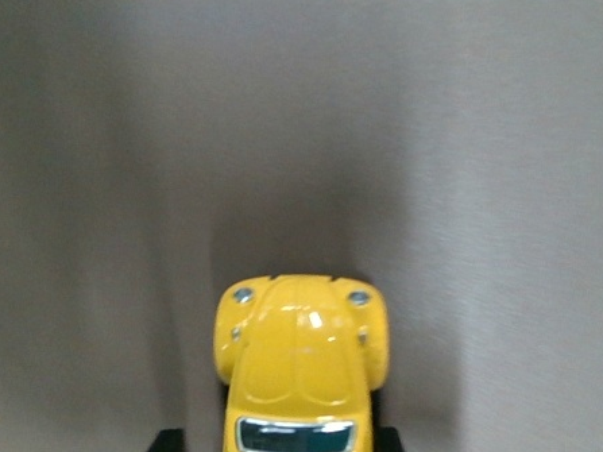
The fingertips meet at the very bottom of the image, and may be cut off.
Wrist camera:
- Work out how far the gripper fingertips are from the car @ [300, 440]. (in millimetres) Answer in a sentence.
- Right now, the car @ [300, 440] is 48 millimetres from the gripper tips.
